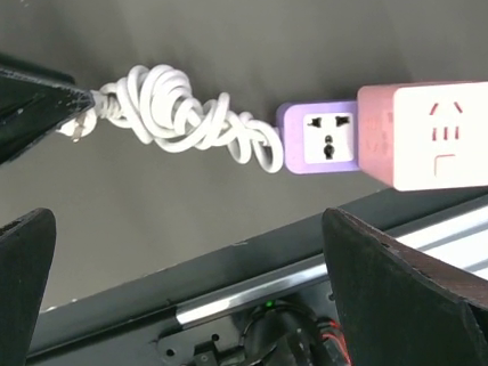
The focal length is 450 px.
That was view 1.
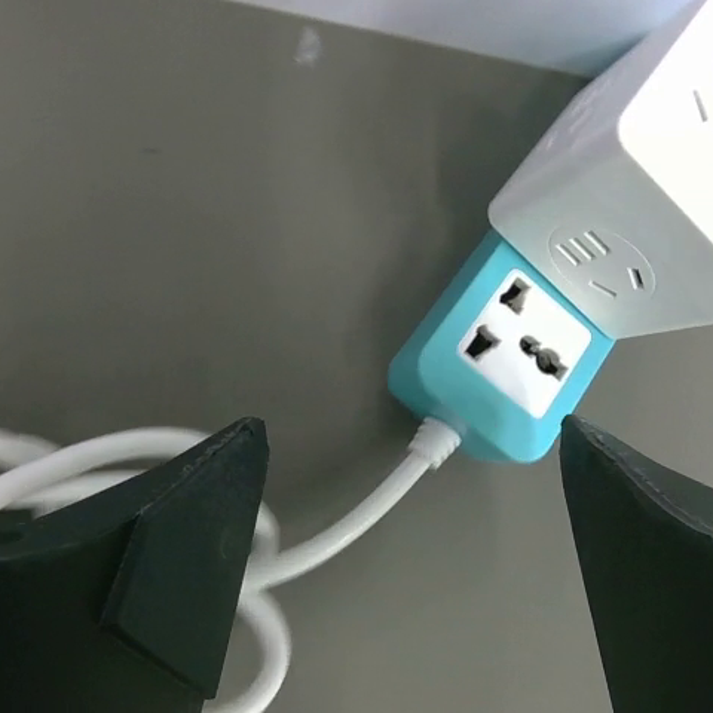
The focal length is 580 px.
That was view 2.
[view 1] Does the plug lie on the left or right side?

right

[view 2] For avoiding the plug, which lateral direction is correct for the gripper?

left

